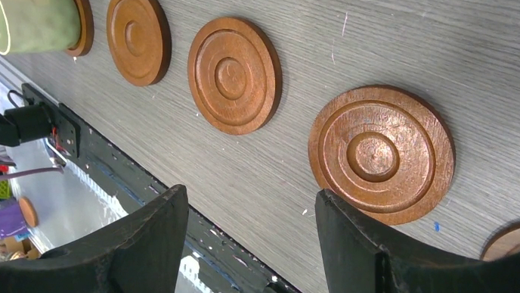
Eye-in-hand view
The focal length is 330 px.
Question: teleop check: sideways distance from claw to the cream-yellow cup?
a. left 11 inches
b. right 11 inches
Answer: a

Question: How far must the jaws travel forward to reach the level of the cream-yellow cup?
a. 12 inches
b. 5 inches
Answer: a

